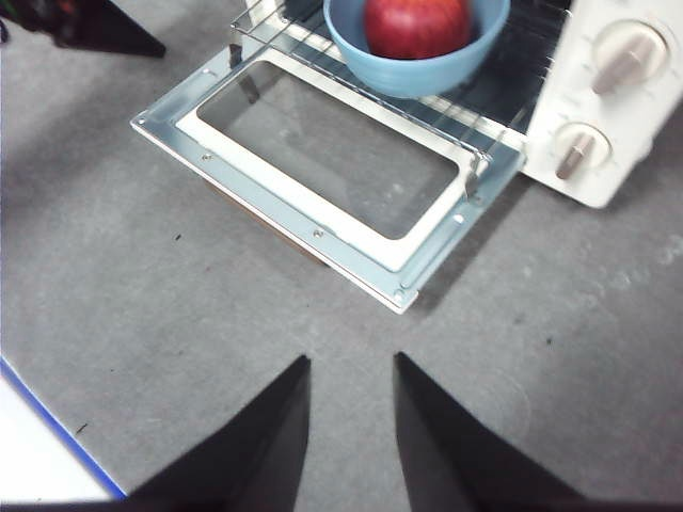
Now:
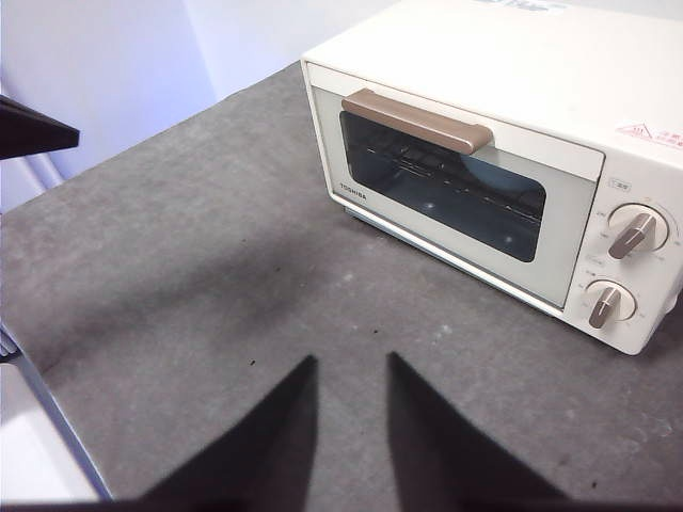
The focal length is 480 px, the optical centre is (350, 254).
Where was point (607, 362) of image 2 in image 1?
[568, 215]
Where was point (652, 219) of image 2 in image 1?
[649, 40]
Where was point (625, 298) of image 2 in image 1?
[600, 144]
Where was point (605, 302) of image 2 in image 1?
[576, 149]
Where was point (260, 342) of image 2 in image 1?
[186, 215]
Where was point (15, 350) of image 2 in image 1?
out of view
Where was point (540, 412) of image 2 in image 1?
[496, 272]
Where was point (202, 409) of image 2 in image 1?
[125, 292]
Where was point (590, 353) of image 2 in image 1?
[550, 207]
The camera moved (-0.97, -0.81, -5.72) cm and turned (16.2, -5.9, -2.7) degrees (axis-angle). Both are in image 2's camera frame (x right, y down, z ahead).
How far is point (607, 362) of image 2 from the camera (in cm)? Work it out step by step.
Match in image 1: (568, 215)
Lens distortion: small
With the camera's turn undone = (568, 215) rotated by (-16.2, 5.9, 2.7) degrees = (635, 366)
Parallax in x = 635 - 607 = 28 px
Pixels from centre = 635 - 350 = 285 px
Depth = (focal length * move right - pixels from centre * move ahead) / parallax = (480 * (-0.97) - 285 * (-5.72)) / 28 = (-465.6 - (-1630.2)) / 28 = 1164.6 / 28 = 41.6 cm
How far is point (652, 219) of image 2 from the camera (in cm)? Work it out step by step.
Match in image 1: (649, 40)
Lens distortion: small
With the camera's turn undone = (649, 40) rotated by (-16.2, 5.9, 2.7) degrees = (702, 194)
Parallax in x = 702 - 652 = 50 px
Pixels from centre = 702 - 350 = 352 px
Depth = (focal length * move right - pixels from centre * move ahead) / parallax = (480 * (-0.97) - 352 * (-5.72)) / 50 = (-465.6 - (-2013.44)) / 50 = 1547.84 / 50 = 31.0 cm
